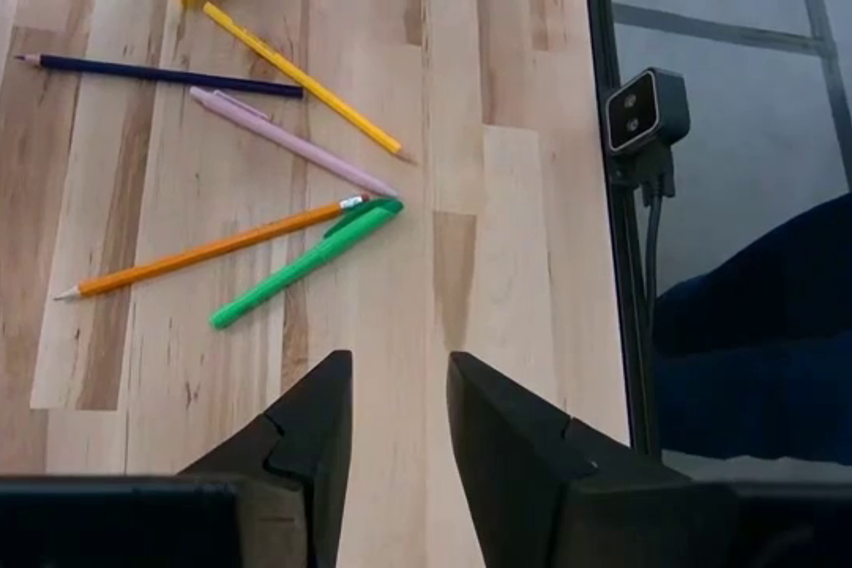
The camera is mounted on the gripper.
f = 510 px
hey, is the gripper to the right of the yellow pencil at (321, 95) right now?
yes
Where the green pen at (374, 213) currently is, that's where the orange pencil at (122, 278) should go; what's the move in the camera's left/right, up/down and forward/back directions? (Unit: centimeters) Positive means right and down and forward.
[14.7, -4.2, 3.1]
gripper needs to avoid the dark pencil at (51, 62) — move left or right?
right
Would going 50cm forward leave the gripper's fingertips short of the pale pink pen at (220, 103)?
no
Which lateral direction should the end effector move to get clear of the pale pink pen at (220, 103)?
right
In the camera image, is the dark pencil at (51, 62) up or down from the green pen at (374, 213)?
up
